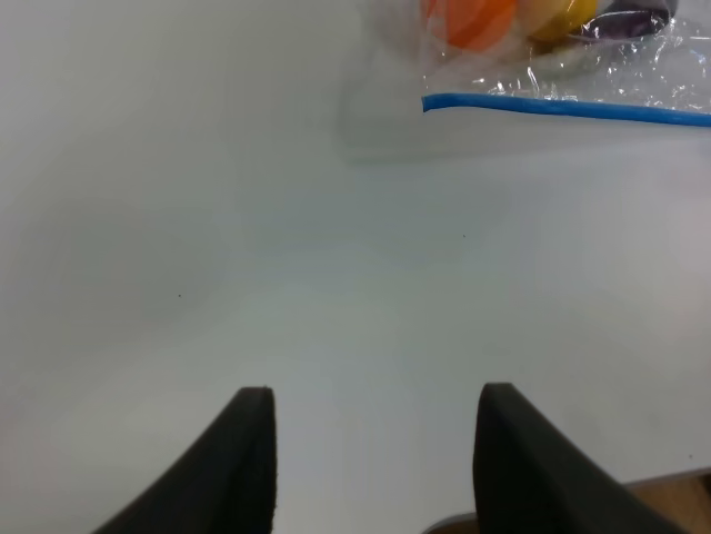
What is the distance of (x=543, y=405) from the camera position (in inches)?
14.65

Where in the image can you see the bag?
[579, 67]
